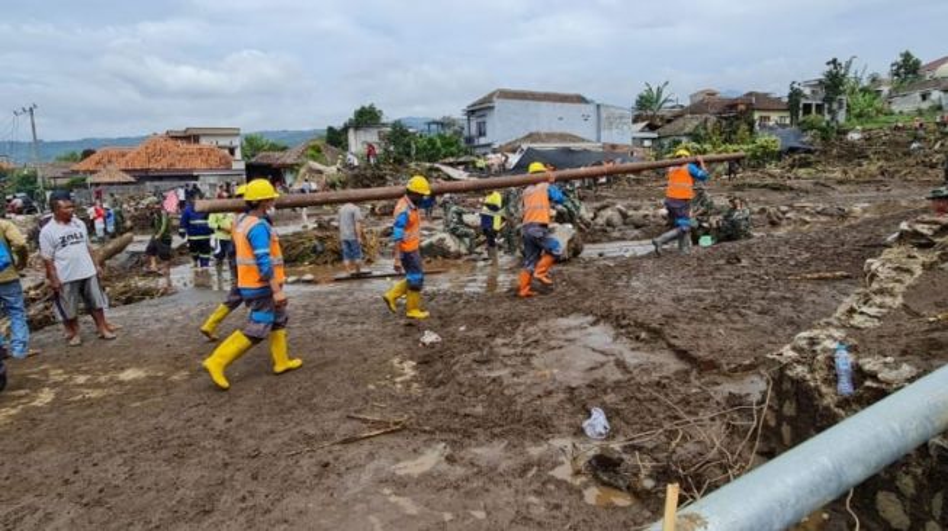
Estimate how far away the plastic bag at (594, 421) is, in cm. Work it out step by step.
Opposite edges: (596, 406), (596, 440)
Physical span: about 20.8 cm
Apparent span = 440 - 406 = 34 px
Focal length: about 640 px
Distance from the camera = focal length * physical span / apparent span = 640 * 20.8 / 34 = 391.5 cm
